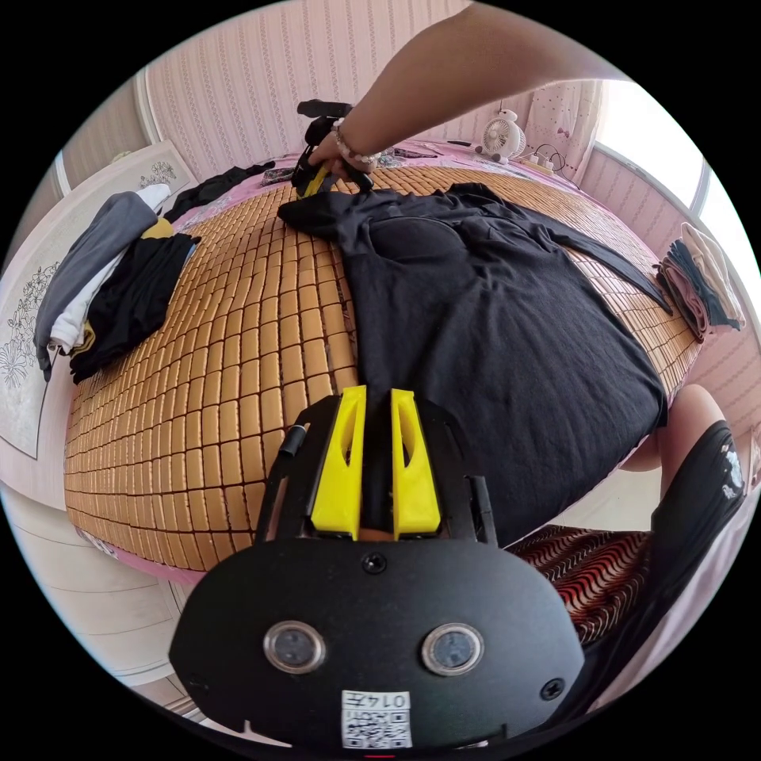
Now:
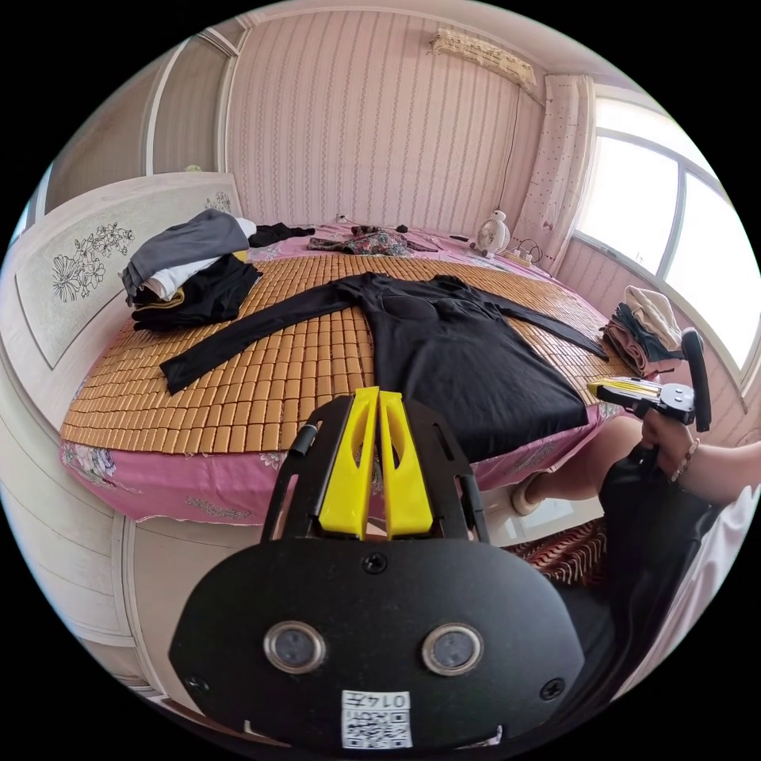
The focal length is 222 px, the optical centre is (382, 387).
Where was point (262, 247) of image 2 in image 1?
[212, 202]
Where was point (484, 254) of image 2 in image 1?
[497, 159]
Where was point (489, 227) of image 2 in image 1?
[498, 127]
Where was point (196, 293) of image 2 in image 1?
[104, 320]
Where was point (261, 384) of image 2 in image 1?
[191, 456]
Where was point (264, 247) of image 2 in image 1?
[214, 201]
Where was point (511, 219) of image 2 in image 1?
[520, 122]
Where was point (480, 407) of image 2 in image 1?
[560, 452]
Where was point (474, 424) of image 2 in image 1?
[549, 491]
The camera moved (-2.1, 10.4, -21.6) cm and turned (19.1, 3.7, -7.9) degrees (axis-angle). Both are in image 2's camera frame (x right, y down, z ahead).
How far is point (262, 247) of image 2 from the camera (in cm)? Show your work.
In image 1: (212, 202)
Lens distortion: too large to triangulate
Depth ≈ 105.6 cm
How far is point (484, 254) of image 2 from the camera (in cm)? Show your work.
In image 1: (497, 159)
Lens distortion: too large to triangulate
Depth ≈ 126.3 cm
